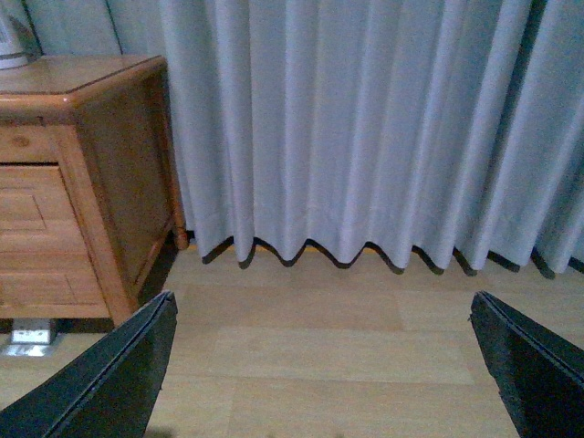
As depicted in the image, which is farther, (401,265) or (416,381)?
(401,265)

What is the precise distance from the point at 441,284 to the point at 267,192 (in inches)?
19.11

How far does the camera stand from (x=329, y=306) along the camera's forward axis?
33.22 inches

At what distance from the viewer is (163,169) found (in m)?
0.835

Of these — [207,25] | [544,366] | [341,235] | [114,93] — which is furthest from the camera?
[341,235]

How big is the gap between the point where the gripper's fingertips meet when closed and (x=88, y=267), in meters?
0.616

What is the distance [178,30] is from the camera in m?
0.645

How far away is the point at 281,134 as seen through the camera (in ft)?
2.607

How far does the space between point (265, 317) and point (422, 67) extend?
612 millimetres

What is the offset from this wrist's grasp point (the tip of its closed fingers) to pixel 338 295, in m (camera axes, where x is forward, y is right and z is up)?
(0.771, 0.104, -0.150)

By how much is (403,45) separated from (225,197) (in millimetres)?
524

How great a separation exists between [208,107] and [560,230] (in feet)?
2.873

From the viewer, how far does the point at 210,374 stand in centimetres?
69.2

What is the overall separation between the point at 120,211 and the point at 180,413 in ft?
1.202

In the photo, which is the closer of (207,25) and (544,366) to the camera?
(544,366)

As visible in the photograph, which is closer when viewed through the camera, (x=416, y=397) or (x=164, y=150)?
(x=416, y=397)

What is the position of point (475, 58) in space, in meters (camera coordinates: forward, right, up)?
(0.708, 0.361, 0.324)

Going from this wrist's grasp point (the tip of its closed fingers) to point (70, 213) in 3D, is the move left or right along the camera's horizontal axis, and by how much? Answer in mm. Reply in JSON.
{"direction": "left", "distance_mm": 347}

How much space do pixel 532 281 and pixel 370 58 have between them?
2.302ft

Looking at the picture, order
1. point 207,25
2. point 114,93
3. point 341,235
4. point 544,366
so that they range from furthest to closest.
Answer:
1. point 341,235
2. point 207,25
3. point 114,93
4. point 544,366

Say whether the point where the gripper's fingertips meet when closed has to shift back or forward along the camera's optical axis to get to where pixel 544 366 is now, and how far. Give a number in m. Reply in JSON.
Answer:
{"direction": "back", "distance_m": 0.025}

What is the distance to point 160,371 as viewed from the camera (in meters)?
0.091

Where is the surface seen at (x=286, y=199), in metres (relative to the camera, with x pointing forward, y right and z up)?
(0.848, -0.012, 0.056)

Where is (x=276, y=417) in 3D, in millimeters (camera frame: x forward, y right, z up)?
(622, -26, -335)

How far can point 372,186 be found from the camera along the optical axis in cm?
86.0

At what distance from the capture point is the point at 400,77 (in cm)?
72.0

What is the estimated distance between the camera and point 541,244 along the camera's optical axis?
95.7 centimetres
